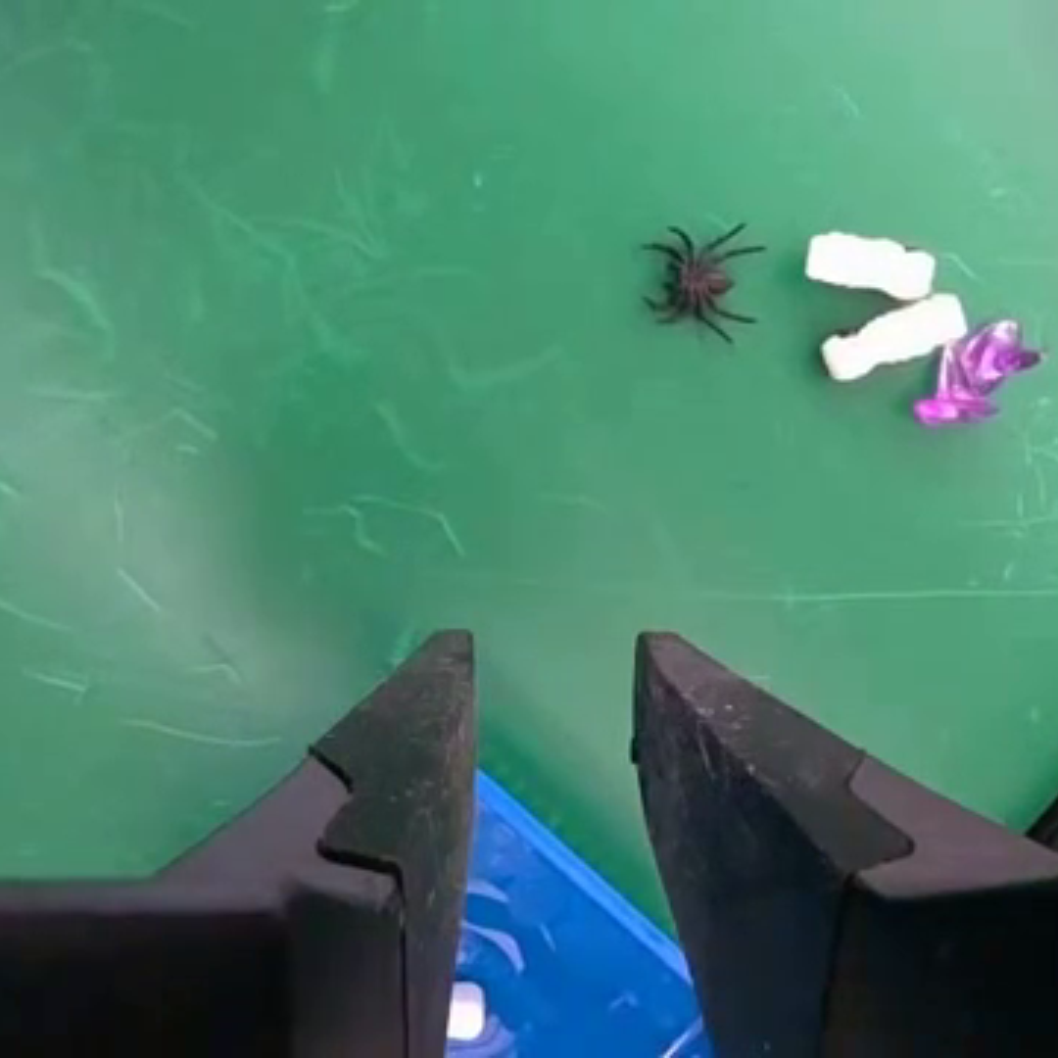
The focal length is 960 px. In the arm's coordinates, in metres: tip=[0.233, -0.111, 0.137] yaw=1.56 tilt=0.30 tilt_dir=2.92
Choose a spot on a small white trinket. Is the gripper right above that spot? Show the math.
Small white trinket: at (924, 324)
Where the gripper would land: (492, 555)
Gap right in the image ≈ 0.113 m
Gap up in the image ≈ 0.061 m
Image right, in the arm's axes = (cos(yaw), sin(yaw)) = (cos(1.56), sin(1.56)) = (0.011, 1.000)
Image up, in the arm's axes = (-sin(yaw), cos(yaw)) = (-1.000, 0.011)
Move = gap right * image right + gap up * image up = 0.113 * (0.011, 1.000) + 0.061 * (-1.000, 0.011) = (-0.060, 0.114) m
Target = tip + move = (0.233, -0.111) + (-0.060, 0.114) = (0.173, 0.003) m
Length of the move = sqrt((-0.060)^2 + 0.114^2) = 0.129 m
Lined up (within 0.02 m)? 0.129 >= 0.02, so no
